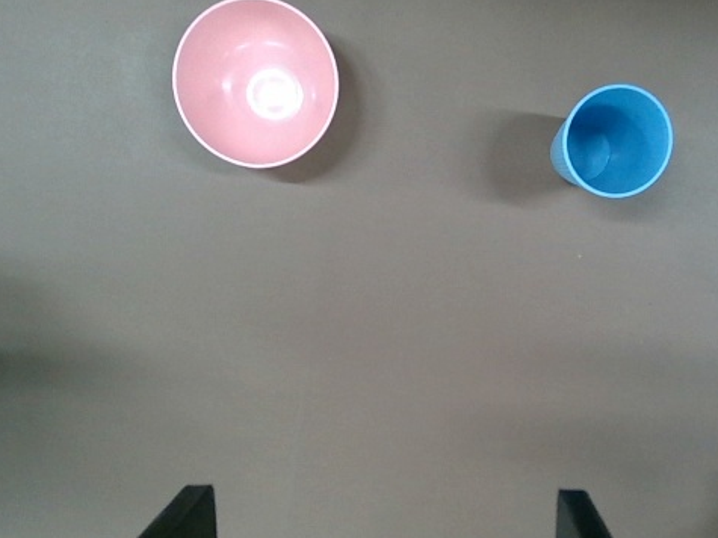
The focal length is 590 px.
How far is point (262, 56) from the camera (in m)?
0.510
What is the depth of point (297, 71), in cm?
51.3
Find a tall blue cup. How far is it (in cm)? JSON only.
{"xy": [612, 144], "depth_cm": 53.1}
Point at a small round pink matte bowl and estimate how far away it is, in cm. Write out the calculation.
Position in the image: (256, 76)
Opposite edges: (173, 81), (337, 81)
Apparent size = 337 - 173 = 164 px
Actual size ~ 13.4 cm
Distance = focal length * actual size / apparent size = 590 * 13.4 / 164 = 48.2 cm
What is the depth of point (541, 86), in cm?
53.3
